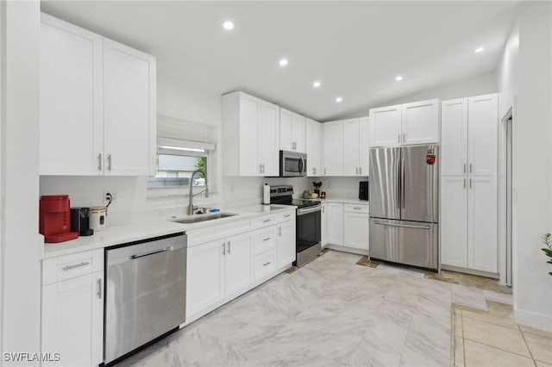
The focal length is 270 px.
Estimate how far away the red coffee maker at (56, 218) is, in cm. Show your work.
Edge pixels: (58, 194), (58, 242)
Actual size ≈ 31.7 cm
Size in the image = 242 − 194 = 48 px
Depth = focal length × actual size ÷ size in the image = 270 × 31.7 ÷ 48 = 178.3 cm
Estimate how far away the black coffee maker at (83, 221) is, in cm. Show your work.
Edge pixels: (82, 207), (82, 236)
Actual size ≈ 20.7 cm
Size in the image = 236 − 207 = 29 px
Depth = focal length × actual size ÷ size in the image = 270 × 20.7 ÷ 29 = 192.7 cm
